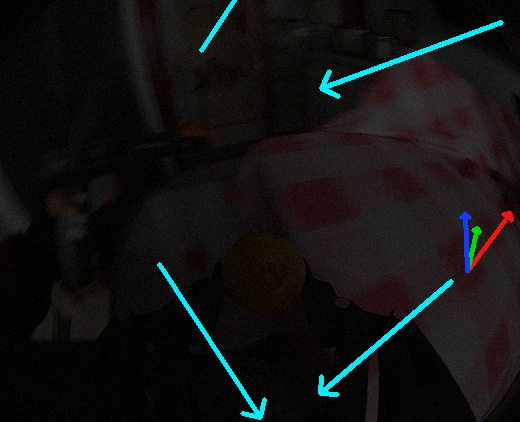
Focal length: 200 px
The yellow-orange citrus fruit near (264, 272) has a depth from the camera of 9 centimeters.
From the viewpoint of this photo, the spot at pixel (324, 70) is 85 centimeters away.
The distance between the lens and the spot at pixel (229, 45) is 103 centimeters.
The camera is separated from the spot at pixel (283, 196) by 18 centimeters.
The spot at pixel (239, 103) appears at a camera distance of 134 centimeters.
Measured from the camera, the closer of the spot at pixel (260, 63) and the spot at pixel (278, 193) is the spot at pixel (278, 193).
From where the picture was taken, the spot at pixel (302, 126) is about 142 centimeters away.
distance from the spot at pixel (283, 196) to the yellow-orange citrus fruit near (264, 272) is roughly 10 centimeters
